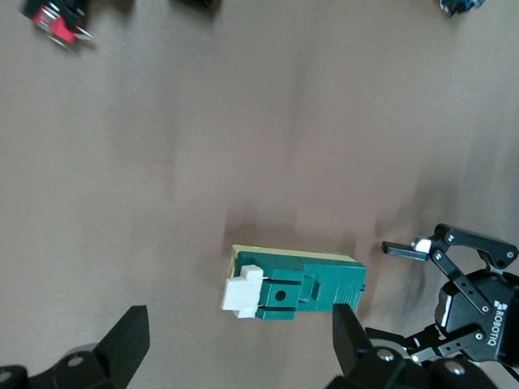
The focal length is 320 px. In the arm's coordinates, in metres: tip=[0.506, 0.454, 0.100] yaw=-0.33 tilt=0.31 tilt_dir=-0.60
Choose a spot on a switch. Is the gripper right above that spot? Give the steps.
Switch: pixel (296, 287)
Going straight down, the gripper lands at: (211, 247)
Offset right in the image ≈ 0.055 m
Offset up in the image ≈ -0.022 m
Image right, in the arm's axes = (cos(yaw), sin(yaw)) = (cos(-0.33), sin(-0.33)) = (0.946, -0.324)
Image up, in the arm's axes = (-sin(yaw), cos(yaw)) = (0.324, 0.946)
Move = offset right * image right + offset up * image up = 0.055 * (0.946, -0.324) + (-0.022) * (0.324, 0.946) = (0.045, -0.039) m
New position = tip + move = (0.506, 0.454) + (0.045, -0.039) = (0.551, 0.415) m
Distance to move = sqrt(0.045^2 + (-0.039)^2) = 0.060 m
Lined up (within 0.02 m)? 0.060 >= 0.02, so no
